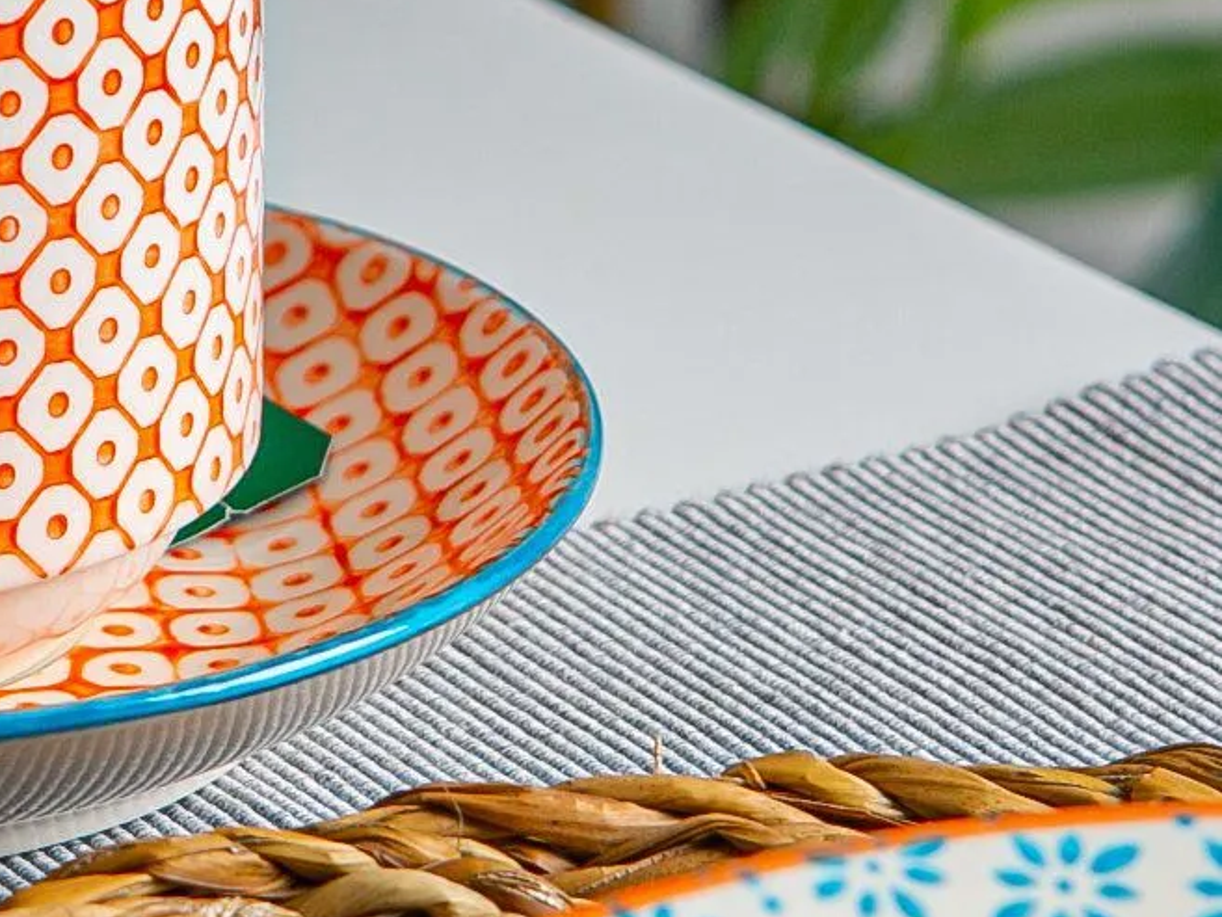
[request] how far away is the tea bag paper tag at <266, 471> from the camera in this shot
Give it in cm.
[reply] Its depth is about 50.8 cm.
